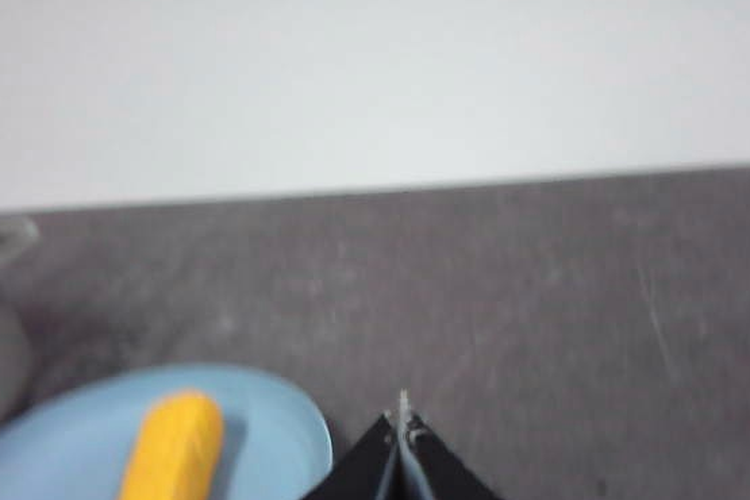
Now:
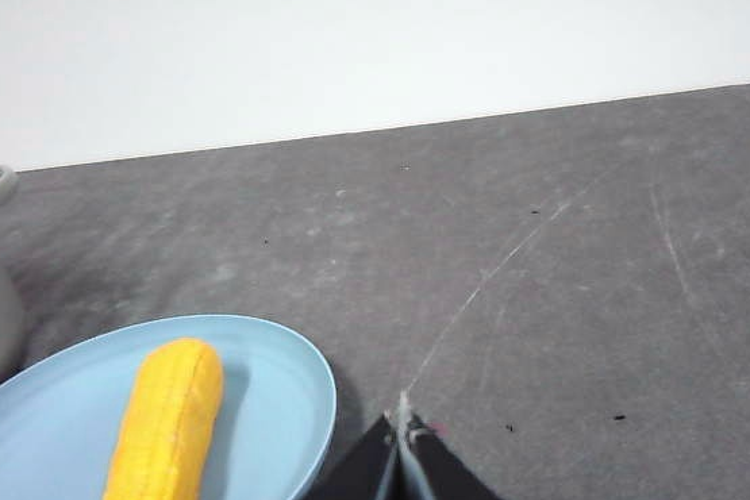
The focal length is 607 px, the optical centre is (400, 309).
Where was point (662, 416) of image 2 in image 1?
[642, 488]
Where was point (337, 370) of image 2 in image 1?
[333, 426]
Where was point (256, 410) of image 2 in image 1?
[253, 463]
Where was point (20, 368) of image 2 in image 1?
[25, 409]
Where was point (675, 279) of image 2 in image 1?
[658, 353]
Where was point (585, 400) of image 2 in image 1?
[570, 469]
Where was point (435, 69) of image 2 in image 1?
[438, 137]
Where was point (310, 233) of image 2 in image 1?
[312, 288]
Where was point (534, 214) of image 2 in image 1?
[528, 282]
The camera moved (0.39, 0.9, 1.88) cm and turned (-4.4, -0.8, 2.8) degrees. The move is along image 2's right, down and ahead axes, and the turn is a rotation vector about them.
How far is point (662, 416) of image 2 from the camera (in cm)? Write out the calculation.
In image 1: (642, 488)
Lens distortion: small
With the camera's turn undone = (642, 488) rotated by (4.4, 0.8, -2.8) degrees = (654, 427)
Parallax in y = 427 - 416 = 11 px
Pixels from centre = 427 - 309 = 118 px
Depth = (focal length * move down - pixels from centre * move ahead) / parallax = (607 * 0.9 - 118 * 1.88) / 11 = (546.3 - 221.84) / 11 = 324.46 / 11 = 29.5 cm
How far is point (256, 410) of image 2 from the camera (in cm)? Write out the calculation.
In image 1: (253, 463)
Lens distortion: small
With the camera's turn undone = (253, 463) rotated by (4.4, 0.8, -2.8) degrees = (271, 420)
Parallax in x = 271 - 256 = 15 px
Pixels from centre = 271 - 400 = -129 px
Depth = (focal length * move right - pixels from centre * move ahead) / parallax = (607 * 0.39 - (-129) * 1.88) / 15 = (236.73 - (-242.52)) / 15 = 479.25 / 15 = 31.9 cm
